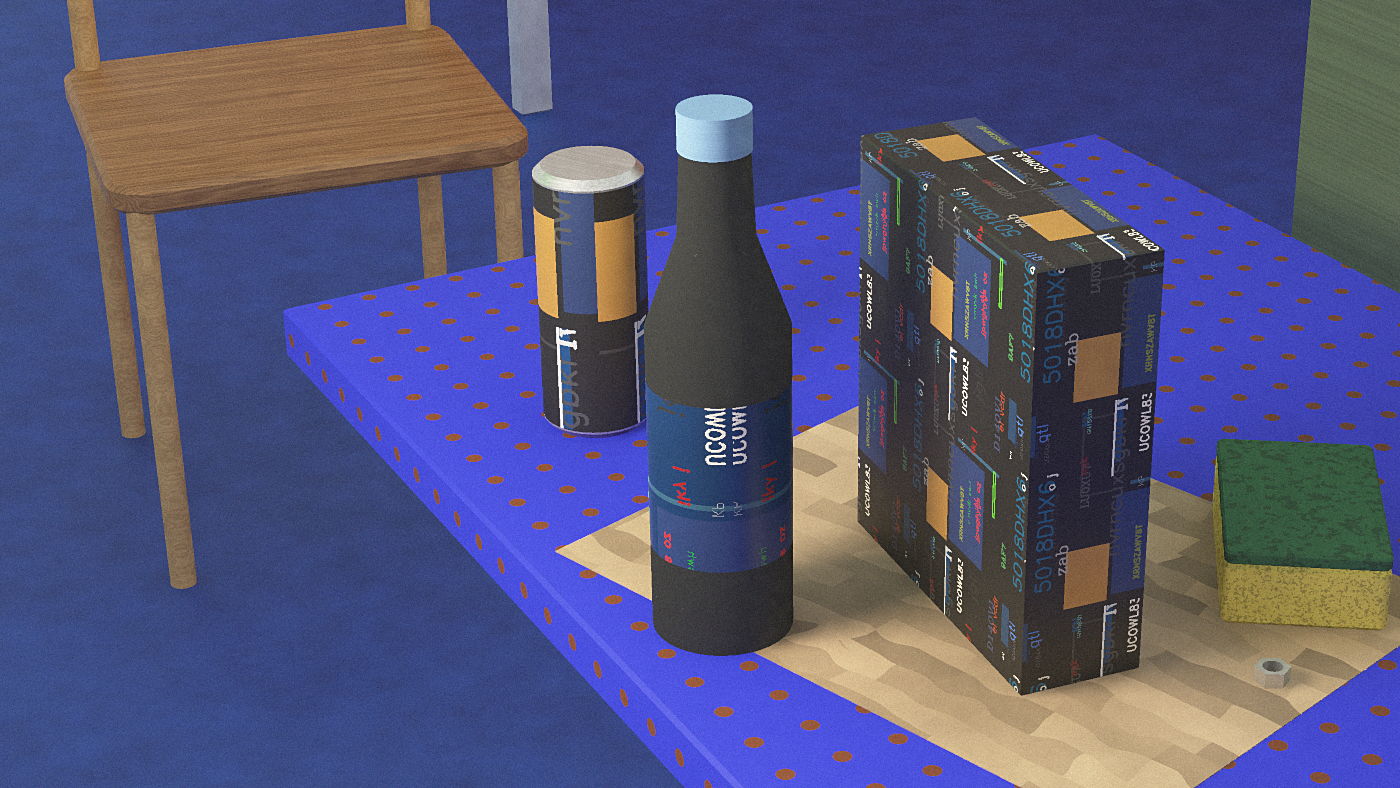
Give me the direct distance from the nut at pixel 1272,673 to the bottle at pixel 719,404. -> 250 millimetres
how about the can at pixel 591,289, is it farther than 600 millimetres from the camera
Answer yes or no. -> yes
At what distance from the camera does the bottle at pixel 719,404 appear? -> 1069 millimetres
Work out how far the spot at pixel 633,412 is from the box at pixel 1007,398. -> 295 millimetres
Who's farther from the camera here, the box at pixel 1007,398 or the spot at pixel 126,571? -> the spot at pixel 126,571
